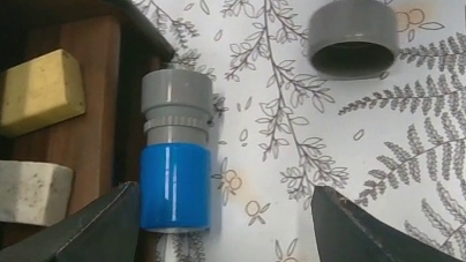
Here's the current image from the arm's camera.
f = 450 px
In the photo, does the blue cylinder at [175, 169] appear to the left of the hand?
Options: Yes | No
Yes
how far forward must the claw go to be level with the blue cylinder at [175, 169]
0.7 in
